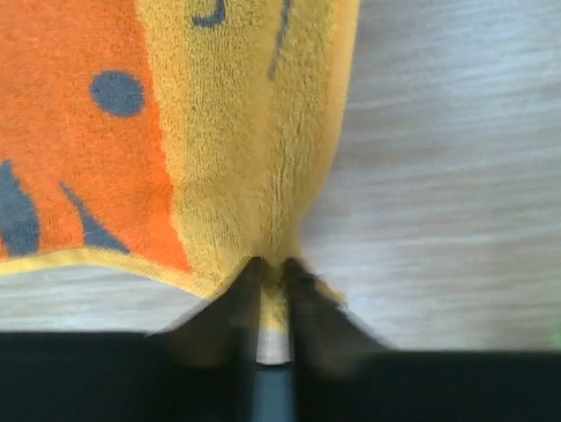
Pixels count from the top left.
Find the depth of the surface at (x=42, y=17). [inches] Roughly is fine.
Along the camera's viewing axis, the surface at (x=42, y=17) is 6 in out.
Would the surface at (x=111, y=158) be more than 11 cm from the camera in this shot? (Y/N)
Y
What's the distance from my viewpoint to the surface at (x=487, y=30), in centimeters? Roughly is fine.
Seen from the camera, the surface at (x=487, y=30) lies at a depth of 14 cm.
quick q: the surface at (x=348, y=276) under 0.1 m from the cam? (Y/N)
N
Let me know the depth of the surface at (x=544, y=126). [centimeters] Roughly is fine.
The depth of the surface at (x=544, y=126) is 15 cm.
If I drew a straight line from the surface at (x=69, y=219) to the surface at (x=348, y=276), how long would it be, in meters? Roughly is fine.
The surface at (x=348, y=276) lies at a distance from the surface at (x=69, y=219) of about 0.12 m.
